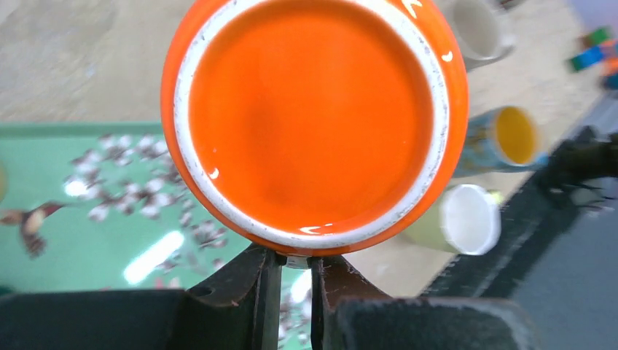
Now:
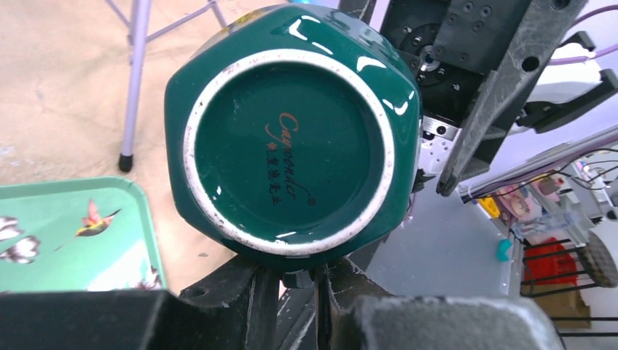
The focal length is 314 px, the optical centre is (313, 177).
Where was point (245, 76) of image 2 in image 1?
moved
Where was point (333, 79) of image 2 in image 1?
moved
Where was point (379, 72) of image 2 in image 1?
moved
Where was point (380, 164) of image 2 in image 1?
moved
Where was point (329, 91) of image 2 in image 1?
moved
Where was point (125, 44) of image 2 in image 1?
out of view
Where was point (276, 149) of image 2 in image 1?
moved
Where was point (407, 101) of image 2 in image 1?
moved
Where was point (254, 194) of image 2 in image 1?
moved
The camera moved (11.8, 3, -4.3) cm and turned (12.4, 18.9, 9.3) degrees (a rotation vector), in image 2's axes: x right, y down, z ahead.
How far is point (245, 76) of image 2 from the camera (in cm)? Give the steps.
Match in image 1: it moved, so can't triangulate
Estimated depth ≈ 7.5 cm
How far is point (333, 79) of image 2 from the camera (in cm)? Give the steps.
Match in image 1: it moved, so can't triangulate
Estimated depth ≈ 7.5 cm
